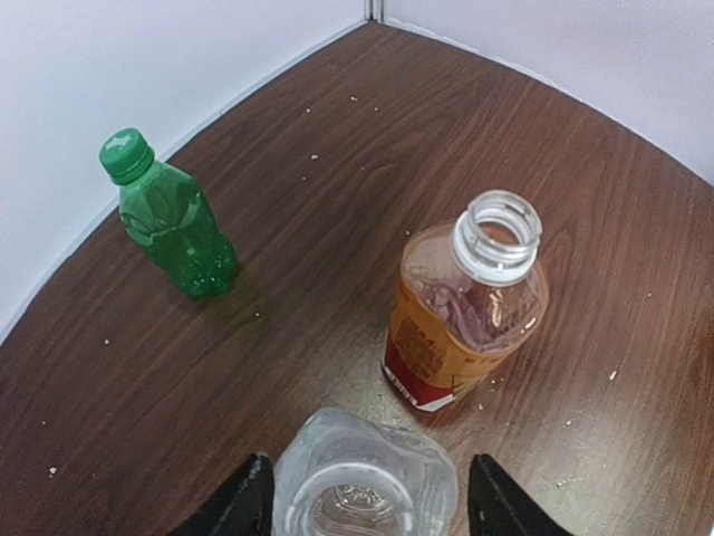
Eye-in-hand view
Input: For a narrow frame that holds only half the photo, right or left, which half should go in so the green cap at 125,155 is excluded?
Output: right
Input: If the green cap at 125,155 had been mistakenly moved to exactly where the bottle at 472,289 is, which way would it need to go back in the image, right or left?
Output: left
